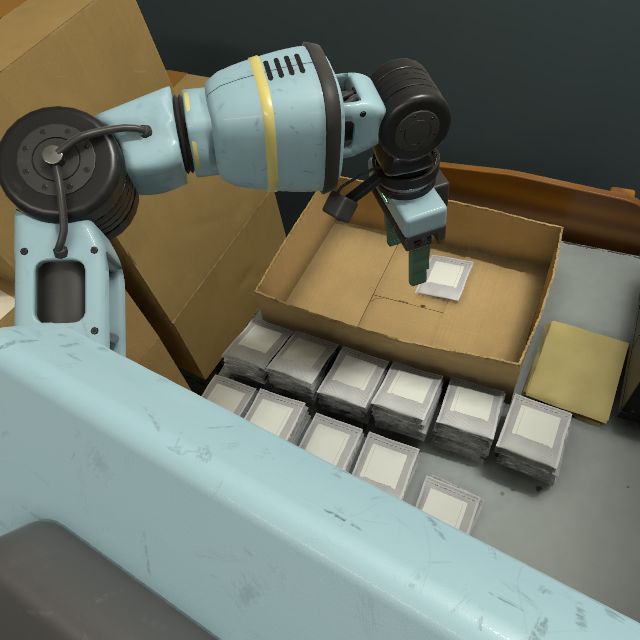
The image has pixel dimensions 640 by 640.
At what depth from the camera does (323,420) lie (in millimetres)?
812

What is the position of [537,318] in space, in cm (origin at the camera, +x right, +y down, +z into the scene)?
(29.6, -0.2, 76.7)

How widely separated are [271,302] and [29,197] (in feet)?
1.463

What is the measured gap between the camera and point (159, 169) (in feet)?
1.547

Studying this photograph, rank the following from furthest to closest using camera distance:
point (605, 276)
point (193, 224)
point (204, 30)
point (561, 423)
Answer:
point (204, 30), point (193, 224), point (605, 276), point (561, 423)

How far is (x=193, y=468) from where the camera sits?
147mm

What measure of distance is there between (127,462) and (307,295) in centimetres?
82.3

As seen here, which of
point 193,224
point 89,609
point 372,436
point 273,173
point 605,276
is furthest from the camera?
point 193,224

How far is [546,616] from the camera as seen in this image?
0.124 meters

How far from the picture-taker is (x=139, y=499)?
15.5 cm

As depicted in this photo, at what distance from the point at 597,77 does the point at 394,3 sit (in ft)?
1.406

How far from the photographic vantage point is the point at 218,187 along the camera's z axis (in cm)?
107.7

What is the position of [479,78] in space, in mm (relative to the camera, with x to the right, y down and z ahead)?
(340, -514, 1200)

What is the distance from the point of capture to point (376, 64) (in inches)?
50.26

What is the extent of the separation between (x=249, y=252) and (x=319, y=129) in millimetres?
776

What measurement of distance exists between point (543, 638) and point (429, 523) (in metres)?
0.038

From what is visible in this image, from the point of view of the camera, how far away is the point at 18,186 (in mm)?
437

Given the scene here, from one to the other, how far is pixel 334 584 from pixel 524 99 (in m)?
1.265

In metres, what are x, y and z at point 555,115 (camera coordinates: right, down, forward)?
(0.499, -0.434, 1.195)

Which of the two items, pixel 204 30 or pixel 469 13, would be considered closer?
pixel 469 13

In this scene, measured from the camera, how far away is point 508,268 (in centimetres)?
94.5

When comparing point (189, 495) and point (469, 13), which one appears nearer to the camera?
point (189, 495)

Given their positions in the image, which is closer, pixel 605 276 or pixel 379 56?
pixel 605 276
